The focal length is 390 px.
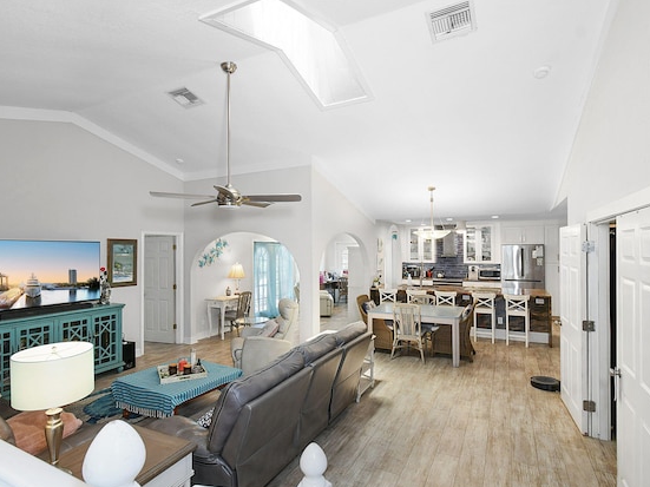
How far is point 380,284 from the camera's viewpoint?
9307 millimetres

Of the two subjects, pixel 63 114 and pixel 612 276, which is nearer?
pixel 612 276

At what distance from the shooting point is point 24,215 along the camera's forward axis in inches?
190

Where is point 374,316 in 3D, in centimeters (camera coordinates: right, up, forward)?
(80, -119, 640)

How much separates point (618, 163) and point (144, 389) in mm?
4194

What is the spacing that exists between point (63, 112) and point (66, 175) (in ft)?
2.72

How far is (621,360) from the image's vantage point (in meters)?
2.72

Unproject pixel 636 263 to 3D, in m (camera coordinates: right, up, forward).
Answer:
(1.85, -0.12, 2.41)

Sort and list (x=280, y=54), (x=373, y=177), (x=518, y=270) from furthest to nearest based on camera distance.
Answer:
(x=518, y=270) → (x=373, y=177) → (x=280, y=54)

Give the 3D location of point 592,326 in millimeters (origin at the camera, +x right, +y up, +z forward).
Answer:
(2373, -734, 3579)

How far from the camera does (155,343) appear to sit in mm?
7106

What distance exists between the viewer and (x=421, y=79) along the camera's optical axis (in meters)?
3.86

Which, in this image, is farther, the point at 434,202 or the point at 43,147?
the point at 434,202

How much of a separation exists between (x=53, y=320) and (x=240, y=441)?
3.63 meters

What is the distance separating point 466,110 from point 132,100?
3926 millimetres

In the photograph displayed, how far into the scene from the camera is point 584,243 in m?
3.60

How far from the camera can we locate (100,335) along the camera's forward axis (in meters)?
5.14

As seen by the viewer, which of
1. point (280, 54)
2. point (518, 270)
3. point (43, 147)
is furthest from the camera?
point (518, 270)

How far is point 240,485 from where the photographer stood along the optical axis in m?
2.35

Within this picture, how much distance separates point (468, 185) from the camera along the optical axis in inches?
262

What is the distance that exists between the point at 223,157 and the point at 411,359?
14.3 feet

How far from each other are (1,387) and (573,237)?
6.17 meters

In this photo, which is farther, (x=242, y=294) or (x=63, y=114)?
(x=242, y=294)
